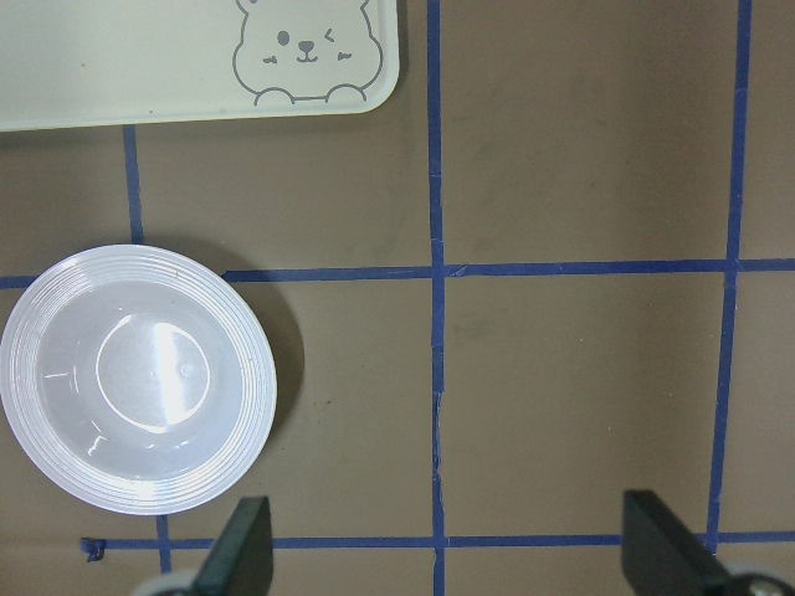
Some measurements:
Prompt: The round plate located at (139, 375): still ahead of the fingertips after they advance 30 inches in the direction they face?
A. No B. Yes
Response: A. No

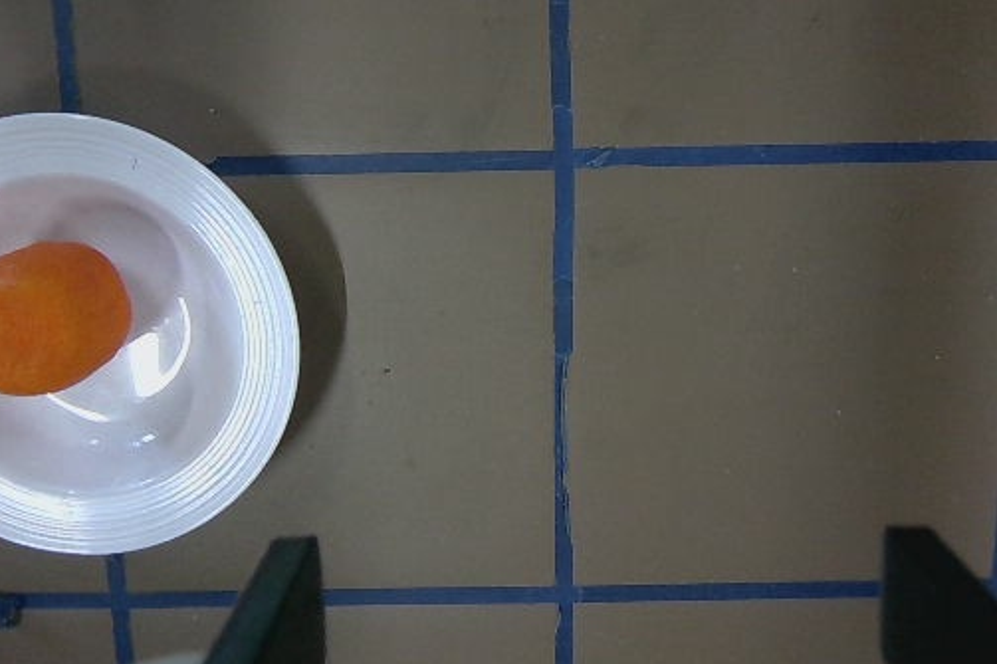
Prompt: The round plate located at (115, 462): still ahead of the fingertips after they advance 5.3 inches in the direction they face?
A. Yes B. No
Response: A. Yes

